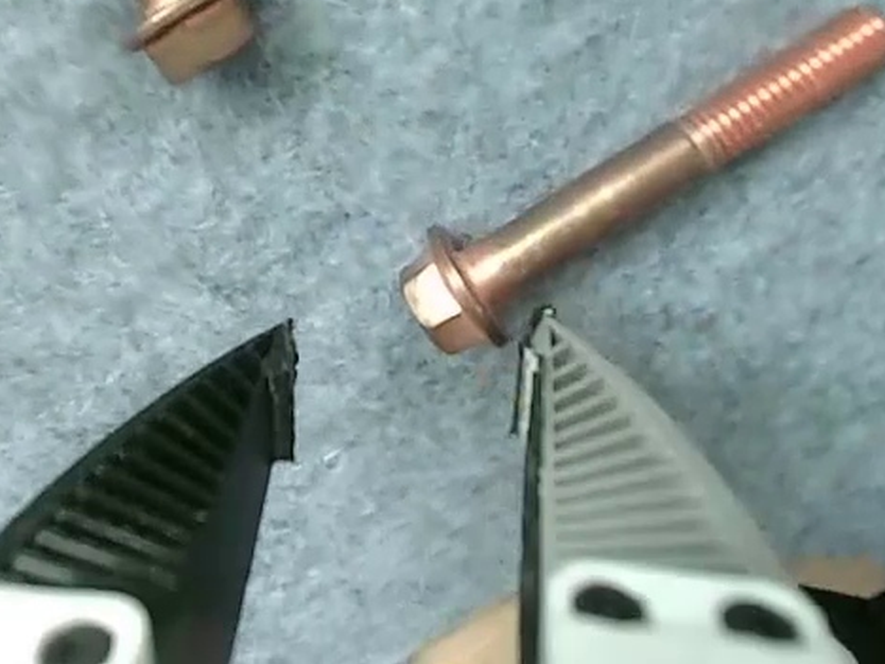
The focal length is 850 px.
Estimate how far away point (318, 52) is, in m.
0.12
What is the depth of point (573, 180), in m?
0.13
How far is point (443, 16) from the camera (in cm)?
12.0
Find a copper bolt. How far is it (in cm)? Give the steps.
Position in the image: (628, 184)
Endpoints: (419, 320), (844, 11)
Apparent span = √((844 - 419)² + (320 - 11)²) = 525 px
Actual span ≈ 7.2 cm
Depth = focal length × actual span / apparent span = 850 × 7.2 / 525 = 11.7 cm
